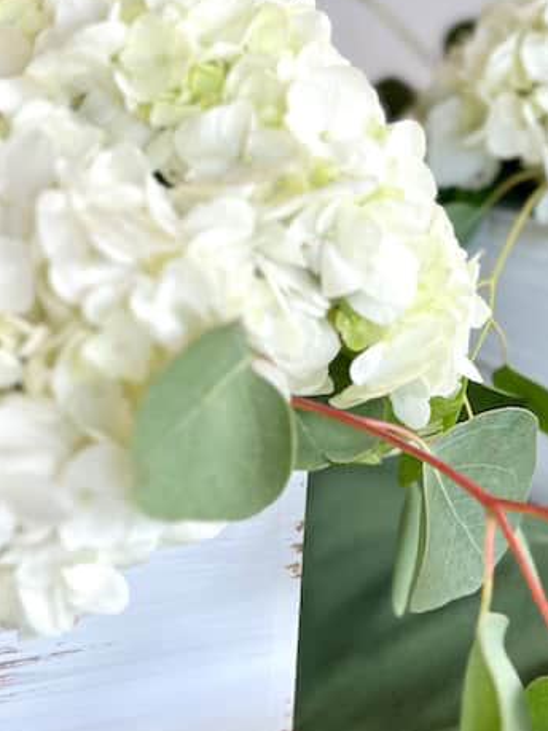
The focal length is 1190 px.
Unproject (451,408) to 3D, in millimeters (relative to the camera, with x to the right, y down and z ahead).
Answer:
(73, 18, 484)

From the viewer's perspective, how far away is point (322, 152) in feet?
1.34

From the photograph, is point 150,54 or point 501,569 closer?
point 150,54

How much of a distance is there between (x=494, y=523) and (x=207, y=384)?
131 mm

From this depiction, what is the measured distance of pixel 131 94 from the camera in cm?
41

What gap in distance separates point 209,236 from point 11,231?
0.06 m

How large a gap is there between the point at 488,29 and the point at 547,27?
44 mm

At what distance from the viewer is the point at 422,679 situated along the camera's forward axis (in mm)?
579

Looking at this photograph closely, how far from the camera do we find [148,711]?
0.51 metres

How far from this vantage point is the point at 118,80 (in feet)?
1.35

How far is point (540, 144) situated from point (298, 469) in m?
0.29

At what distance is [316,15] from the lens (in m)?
0.45

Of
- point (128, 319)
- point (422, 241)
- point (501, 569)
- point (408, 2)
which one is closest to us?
point (128, 319)

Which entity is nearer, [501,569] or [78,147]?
[78,147]

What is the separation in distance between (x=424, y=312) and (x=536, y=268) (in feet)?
0.98

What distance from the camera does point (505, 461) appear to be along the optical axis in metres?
0.48

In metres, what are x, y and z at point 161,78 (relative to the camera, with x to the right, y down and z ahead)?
(-0.04, -0.10, 0.41)

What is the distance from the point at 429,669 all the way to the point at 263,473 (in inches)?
9.9

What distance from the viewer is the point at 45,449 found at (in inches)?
14.1

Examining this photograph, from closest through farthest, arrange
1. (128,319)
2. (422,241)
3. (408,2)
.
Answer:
(128,319) < (422,241) < (408,2)

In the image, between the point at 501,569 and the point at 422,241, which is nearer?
the point at 422,241

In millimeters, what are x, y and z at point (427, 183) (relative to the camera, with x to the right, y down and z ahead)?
(57, -67, 442)

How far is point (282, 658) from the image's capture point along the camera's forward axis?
0.52m
